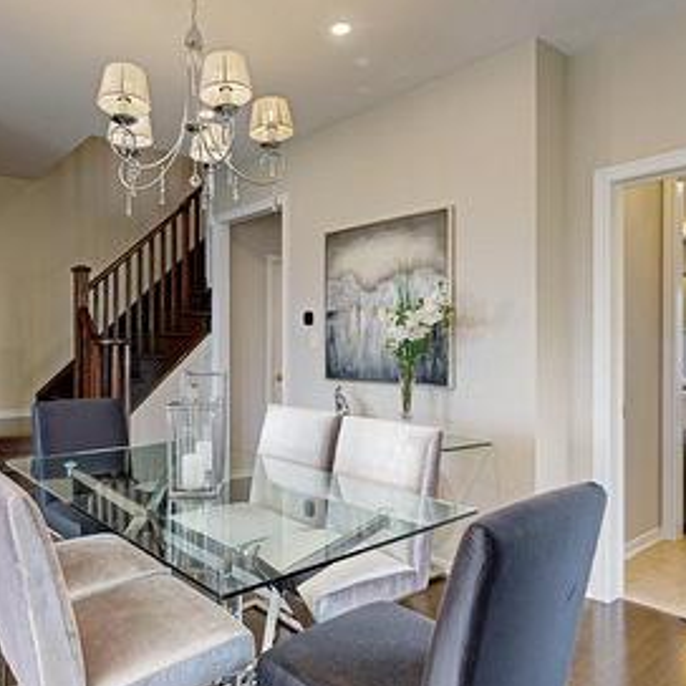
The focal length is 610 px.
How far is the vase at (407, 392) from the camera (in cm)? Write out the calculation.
Opposite edges: (407, 365), (407, 420)
Physical span ≈ 29.5 cm
Span in pixels = 420 - 365 = 55 px
Distance from the camera = focal length · physical span / span in pixels = 610 · 29.5 / 55 = 327.2 cm
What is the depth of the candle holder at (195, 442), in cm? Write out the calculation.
Opposite edges: (195, 401), (195, 496)
Physical span ≈ 36.5 cm
Span in pixels = 496 - 401 = 95 px
Distance from the camera = focal length · physical span / span in pixels = 610 · 36.5 / 95 = 234.4 cm
